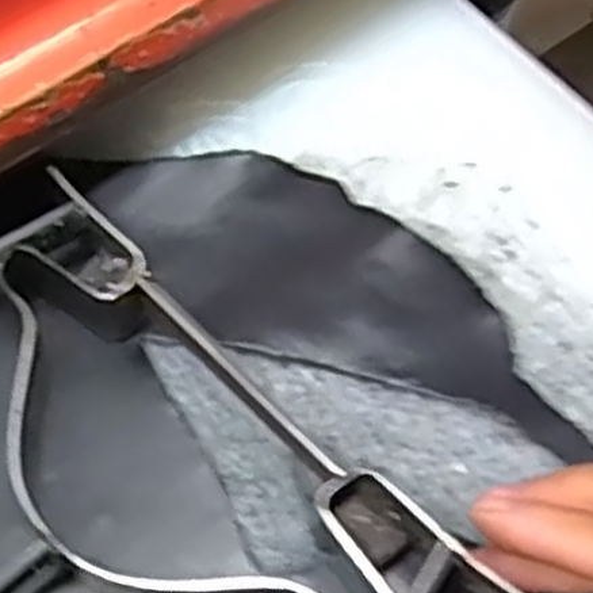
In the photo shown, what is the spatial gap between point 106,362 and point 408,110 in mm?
157

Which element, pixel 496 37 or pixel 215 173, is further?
pixel 496 37

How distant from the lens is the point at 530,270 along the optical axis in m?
0.38

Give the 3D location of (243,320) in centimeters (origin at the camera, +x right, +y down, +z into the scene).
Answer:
(-1.9, 0.8, 36.5)

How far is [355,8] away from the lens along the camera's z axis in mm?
424

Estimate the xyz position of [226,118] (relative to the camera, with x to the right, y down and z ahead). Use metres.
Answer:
(-0.028, -0.070, 0.403)

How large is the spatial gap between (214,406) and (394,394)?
6.1cm

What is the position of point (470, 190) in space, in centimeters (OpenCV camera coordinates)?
(6.5, -4.0, 39.0)

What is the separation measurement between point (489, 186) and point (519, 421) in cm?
9.4

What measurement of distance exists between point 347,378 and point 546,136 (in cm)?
13.1

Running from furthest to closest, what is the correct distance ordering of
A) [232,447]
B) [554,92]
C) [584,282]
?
[554,92], [584,282], [232,447]

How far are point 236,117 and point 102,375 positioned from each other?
12.2cm

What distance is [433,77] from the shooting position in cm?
41.6

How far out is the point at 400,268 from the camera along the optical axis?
37.6cm

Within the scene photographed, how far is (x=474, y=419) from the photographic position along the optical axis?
0.34 meters

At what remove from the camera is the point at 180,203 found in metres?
0.38

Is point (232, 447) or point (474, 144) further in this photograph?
point (474, 144)

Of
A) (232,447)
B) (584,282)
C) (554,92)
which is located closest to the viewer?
(232,447)

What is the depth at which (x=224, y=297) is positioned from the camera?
368mm

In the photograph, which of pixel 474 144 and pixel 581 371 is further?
pixel 474 144

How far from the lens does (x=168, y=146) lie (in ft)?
1.30

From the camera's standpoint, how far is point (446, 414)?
1.138ft
